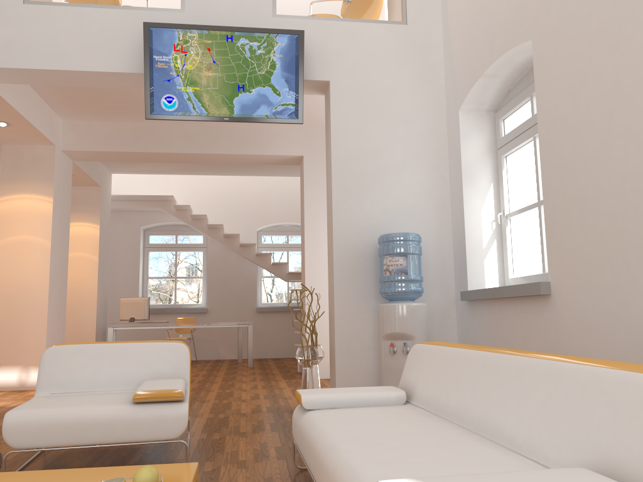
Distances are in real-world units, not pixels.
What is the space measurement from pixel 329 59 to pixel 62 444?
3.90 meters

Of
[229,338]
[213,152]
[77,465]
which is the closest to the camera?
[77,465]

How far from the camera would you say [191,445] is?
3549 millimetres

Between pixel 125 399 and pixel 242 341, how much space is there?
7025 millimetres

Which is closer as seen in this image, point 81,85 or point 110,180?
point 81,85

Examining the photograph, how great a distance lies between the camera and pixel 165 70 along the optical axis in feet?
15.9

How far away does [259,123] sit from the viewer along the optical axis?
295 inches

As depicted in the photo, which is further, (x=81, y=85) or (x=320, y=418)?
(x=81, y=85)

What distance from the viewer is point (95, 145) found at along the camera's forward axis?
7.26 meters

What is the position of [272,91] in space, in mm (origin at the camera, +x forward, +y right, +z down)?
(4989, -442, -1336)

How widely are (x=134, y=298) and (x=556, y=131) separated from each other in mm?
7431

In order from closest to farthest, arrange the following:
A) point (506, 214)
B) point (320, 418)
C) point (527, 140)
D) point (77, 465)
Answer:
point (320, 418), point (77, 465), point (527, 140), point (506, 214)

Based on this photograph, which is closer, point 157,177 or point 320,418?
point 320,418

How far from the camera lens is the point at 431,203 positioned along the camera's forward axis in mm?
5181

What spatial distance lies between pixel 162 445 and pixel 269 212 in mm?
8112

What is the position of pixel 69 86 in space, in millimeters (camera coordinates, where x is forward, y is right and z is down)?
(6211, -2812, -1719)

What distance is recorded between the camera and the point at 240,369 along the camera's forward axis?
8673 millimetres

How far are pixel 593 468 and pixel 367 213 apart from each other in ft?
12.4

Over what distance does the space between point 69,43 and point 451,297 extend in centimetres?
410

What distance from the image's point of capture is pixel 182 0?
16.9ft

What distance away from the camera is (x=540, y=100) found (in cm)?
362

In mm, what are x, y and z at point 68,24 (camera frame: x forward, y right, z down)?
(4956, -2249, -1925)

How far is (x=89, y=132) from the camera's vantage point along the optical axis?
728 centimetres
